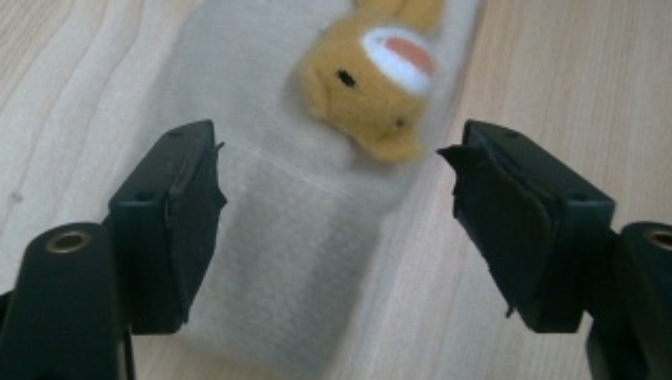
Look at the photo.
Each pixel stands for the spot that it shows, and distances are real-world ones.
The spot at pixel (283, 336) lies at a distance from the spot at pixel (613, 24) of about 20.3cm.
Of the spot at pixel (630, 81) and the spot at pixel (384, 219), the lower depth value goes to the spot at pixel (384, 219).
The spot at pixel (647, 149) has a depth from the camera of 19.9cm.
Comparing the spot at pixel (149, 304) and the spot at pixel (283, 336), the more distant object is the spot at pixel (283, 336).
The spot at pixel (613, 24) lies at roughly 21.7cm from the camera.
